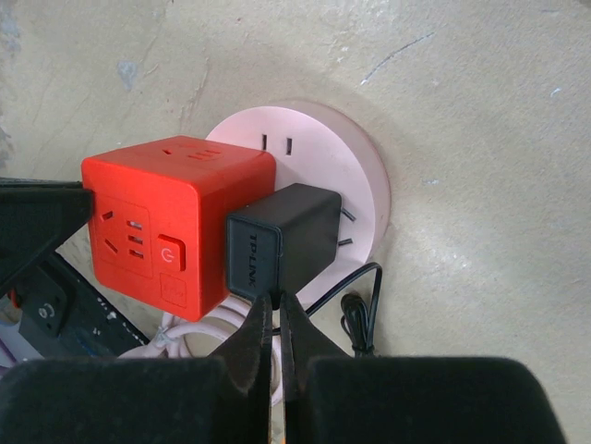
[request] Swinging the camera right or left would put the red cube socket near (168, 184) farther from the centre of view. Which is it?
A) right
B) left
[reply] A)
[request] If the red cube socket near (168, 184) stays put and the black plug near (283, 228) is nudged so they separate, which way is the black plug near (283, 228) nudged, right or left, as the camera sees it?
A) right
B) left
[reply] A)
